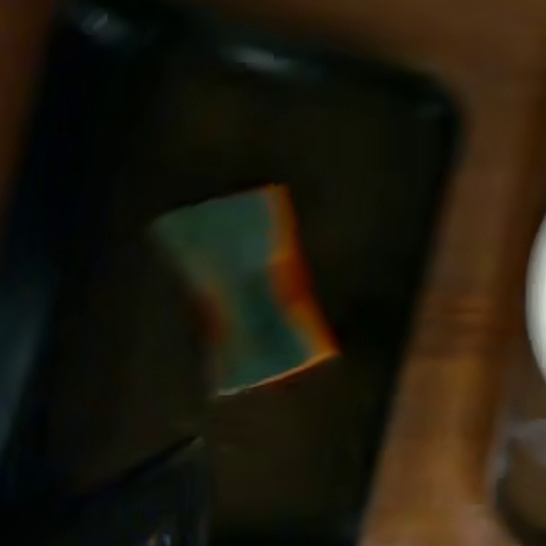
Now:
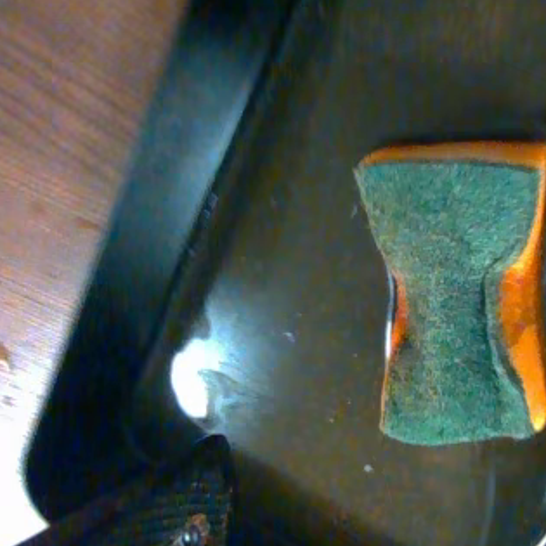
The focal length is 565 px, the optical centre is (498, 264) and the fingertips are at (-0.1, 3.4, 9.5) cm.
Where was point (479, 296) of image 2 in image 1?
[259, 282]
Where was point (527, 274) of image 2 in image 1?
[293, 260]
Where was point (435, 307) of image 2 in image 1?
[231, 297]
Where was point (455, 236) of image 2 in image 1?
[232, 248]
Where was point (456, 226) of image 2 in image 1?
[231, 241]
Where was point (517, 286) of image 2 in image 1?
[285, 269]
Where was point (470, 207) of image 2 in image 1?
[238, 228]
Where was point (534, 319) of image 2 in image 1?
[305, 287]
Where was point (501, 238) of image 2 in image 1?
[263, 241]
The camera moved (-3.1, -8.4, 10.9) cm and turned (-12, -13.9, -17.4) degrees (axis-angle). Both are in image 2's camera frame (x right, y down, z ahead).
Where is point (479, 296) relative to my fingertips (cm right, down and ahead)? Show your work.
Same point in image 1: (259, 282)
Lens distortion: small
With the camera's turn undone = (259, 282) rotated by (12, 13.9, 17.4) degrees = (425, 117)
Shift in y = 117 - 296 = -179 px
Pixels from centre = 117 - 264 = -147 px
Depth = (focal length * move down - pixels from centre * move ahead) / shift = (565 * (-8.4) - (-147) * 10.9) / (-179) = (-4746 - (-1602.3)) / (-179) = -3143.7 / (-179) = 17.6 cm
Right of the camera = (x - centre x) * depth / focal length = (479 - 498) * 17.6 / 565 = -0.6 cm
Down from the camera = (y - centre y) * depth / focal length = (296 - 264) * 17.6 / 565 = 1.0 cm
Offset = (right, down, depth) - fingertips = (-0.6, 1.0, 17.6) - (-0.1, 3.4, 9.5) = (-0.5, -2.4, 8.1) cm
If I closed now, would that point be between the fingertips? no
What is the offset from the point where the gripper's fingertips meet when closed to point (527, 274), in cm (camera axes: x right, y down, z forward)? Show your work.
Same point in image 1: (293, 260)
Lens distortion: small
With the camera's turn undone = (293, 260) rotated by (12, 13.9, 17.4) degrees = (460, 104)
Shift in y = 104 - 274 = -170 px
Pixels from centre = 104 - 264 = -160 px
Depth = (focal length * move down - pixels from centre * move ahead) / shift = (565 * (-8.4) - (-160) * 10.9) / (-170) = (-4746 - (-1744)) / (-170) = -3002 / (-170) = 17.7 cm
Right of the camera = (x - centre x) * depth / focal length = (527 - 498) * 17.7 / 565 = 0.9 cm
Down from the camera = (y - centre y) * depth / focal length = (274 - 264) * 17.7 / 565 = 0.3 cm
Offset = (right, down, depth) - fingertips = (0.9, 0.3, 17.7) - (-0.1, 3.4, 9.5) = (1.0, -3.1, 8.2) cm
If I closed now, would that point be between the fingertips? no
